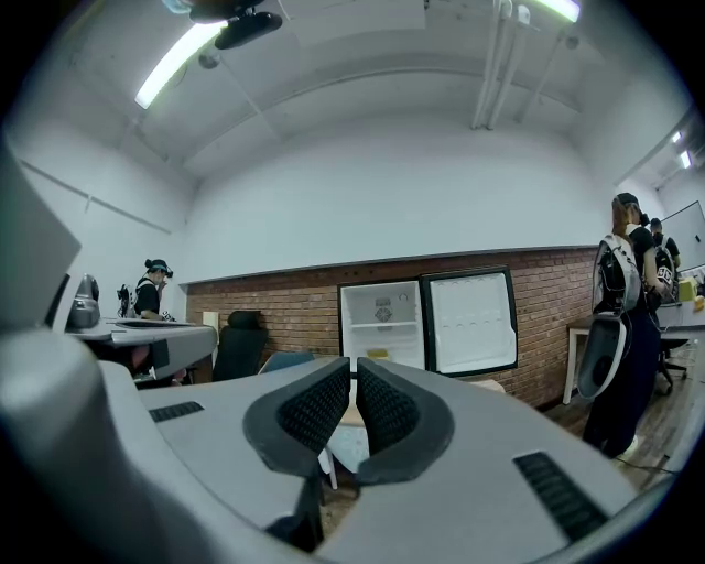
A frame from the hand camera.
I need to know which is nearer the camera, the point at x=381, y=179 or the point at x=278, y=321. Answer in JSON.
=> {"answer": "point at x=381, y=179"}
What is the true 3D distance from the point at x=278, y=215 to the point at x=473, y=297, in inches? Answer in JSON.
=> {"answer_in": 60.8}
Is the point at x=407, y=239 less than 28 in away from where the picture was taken? Answer in JSON.
=> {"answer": false}
is the point at x=401, y=232 closer than 22 in to the camera
Answer in JSON.
=> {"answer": false}
Can you tell if the point at x=267, y=225 is more than 24 in away from the camera? Answer in JSON.
=> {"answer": true}
Now find how far the point at x=401, y=232 is from the point at x=381, y=179. [inches] Answer in JSON.
=> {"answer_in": 19.2}
